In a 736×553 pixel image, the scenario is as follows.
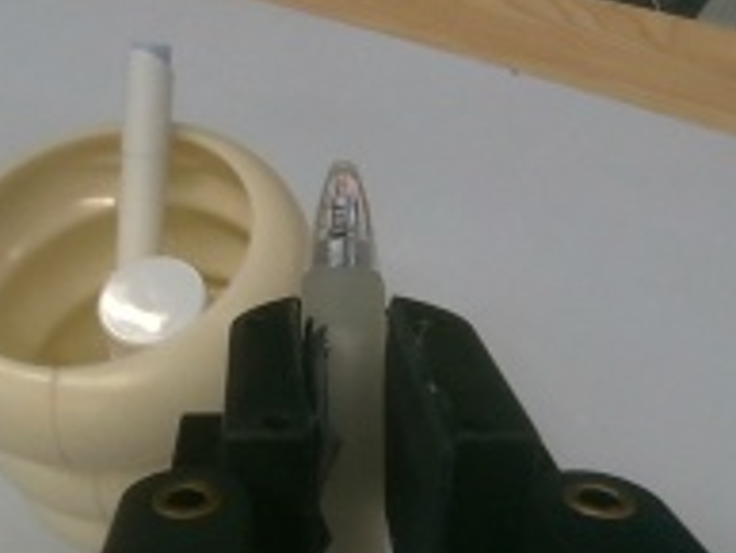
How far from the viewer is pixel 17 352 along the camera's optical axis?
0.763ft

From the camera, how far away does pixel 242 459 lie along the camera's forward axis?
7.4 cm

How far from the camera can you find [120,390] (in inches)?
6.76

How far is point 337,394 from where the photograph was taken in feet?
0.31

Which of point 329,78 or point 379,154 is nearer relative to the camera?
point 379,154

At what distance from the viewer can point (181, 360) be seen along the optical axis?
176 mm

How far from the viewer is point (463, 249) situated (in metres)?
0.32

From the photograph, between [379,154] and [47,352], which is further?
[379,154]

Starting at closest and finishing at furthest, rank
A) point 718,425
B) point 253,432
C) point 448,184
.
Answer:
point 253,432 → point 718,425 → point 448,184

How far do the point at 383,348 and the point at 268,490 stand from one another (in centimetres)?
2.6

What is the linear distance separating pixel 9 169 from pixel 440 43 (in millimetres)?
270

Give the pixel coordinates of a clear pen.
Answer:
(341, 371)

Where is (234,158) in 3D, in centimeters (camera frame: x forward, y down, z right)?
(21.4, -3.0, -3.5)

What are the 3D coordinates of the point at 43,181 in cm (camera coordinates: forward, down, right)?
(22.3, -2.7, -9.0)

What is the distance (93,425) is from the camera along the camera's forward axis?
17.3cm

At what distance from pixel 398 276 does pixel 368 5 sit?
0.680 feet

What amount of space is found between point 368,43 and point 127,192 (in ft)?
0.71

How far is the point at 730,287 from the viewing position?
0.998 feet
